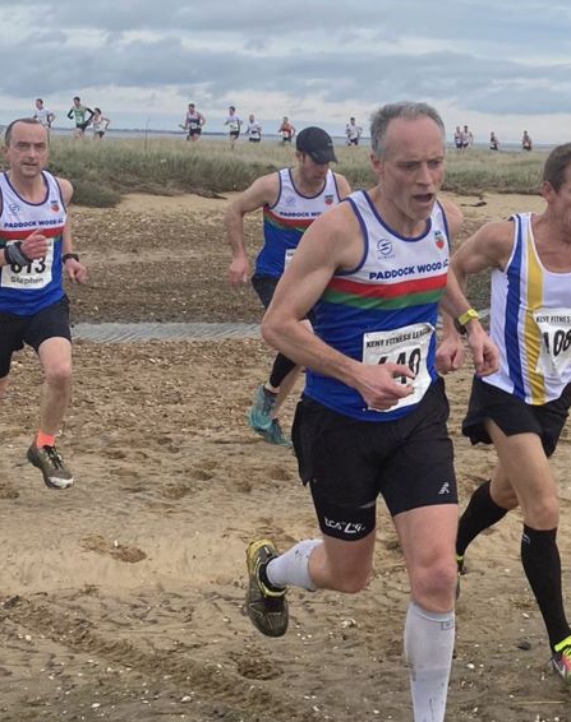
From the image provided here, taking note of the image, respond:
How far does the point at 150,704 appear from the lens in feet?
15.3

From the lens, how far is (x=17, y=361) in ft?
36.3

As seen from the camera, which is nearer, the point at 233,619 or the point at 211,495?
the point at 233,619

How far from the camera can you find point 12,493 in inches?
282

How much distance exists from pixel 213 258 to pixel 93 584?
14.0m

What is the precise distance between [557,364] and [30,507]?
3412 millimetres

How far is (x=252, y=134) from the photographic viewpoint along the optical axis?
47.1 metres

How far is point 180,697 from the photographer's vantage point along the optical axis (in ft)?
15.6

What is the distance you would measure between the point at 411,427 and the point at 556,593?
1.19m

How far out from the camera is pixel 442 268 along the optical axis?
4263 millimetres

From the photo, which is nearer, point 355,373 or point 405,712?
point 355,373

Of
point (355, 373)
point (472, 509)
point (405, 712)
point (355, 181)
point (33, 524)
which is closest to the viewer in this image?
point (355, 373)

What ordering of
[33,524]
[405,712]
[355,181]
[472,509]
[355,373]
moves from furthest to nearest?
1. [355,181]
2. [33,524]
3. [472,509]
4. [405,712]
5. [355,373]

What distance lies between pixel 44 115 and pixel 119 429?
94.1 feet

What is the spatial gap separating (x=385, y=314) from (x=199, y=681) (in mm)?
1827

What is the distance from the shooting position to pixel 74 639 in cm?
533

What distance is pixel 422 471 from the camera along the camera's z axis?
4046 mm

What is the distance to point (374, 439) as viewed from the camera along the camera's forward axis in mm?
4103

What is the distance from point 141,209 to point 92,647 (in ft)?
62.6

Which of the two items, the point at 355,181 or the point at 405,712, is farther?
the point at 355,181

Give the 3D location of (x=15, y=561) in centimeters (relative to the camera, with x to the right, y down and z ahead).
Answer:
(-141, 106, 615)

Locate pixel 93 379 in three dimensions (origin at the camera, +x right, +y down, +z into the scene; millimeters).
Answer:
(-1671, 162, 10265)

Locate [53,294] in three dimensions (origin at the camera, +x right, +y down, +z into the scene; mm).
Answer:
(-1383, -399, 7013)
